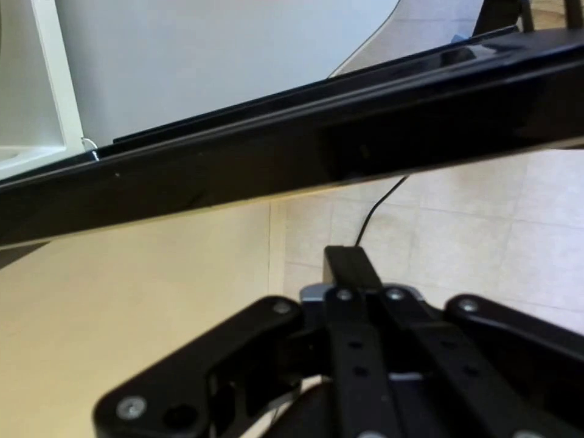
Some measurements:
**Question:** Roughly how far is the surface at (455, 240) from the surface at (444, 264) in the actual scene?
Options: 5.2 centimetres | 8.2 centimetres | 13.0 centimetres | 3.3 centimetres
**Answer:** 8.2 centimetres

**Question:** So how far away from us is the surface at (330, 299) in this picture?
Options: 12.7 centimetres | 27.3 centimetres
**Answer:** 12.7 centimetres

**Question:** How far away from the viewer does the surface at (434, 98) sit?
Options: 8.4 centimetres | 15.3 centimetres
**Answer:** 15.3 centimetres

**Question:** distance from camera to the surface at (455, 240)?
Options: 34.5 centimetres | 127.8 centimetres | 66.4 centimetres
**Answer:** 127.8 centimetres

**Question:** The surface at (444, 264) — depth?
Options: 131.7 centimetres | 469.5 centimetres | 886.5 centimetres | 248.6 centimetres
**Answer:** 131.7 centimetres

